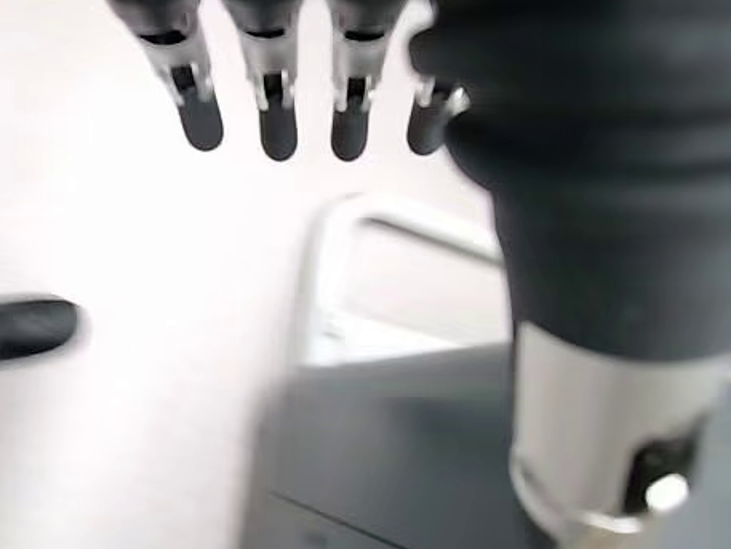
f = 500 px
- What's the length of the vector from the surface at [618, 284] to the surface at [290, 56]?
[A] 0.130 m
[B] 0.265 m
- A
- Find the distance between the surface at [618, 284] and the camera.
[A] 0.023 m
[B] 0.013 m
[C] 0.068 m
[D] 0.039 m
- C
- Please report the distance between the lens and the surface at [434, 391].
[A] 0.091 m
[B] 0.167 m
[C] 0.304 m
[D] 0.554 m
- C
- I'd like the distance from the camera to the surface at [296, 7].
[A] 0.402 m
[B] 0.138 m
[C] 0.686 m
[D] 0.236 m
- B
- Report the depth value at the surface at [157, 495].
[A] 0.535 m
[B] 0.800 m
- A
